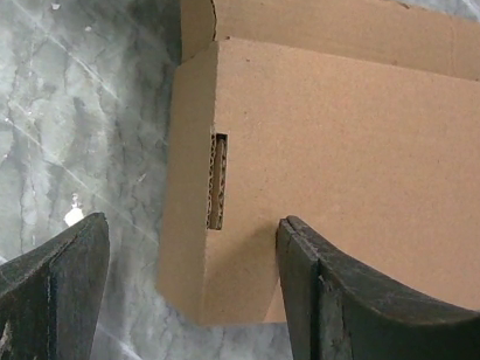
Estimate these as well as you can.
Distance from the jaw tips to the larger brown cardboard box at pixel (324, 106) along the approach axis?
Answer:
3.4 cm
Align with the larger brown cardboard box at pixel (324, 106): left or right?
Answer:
right
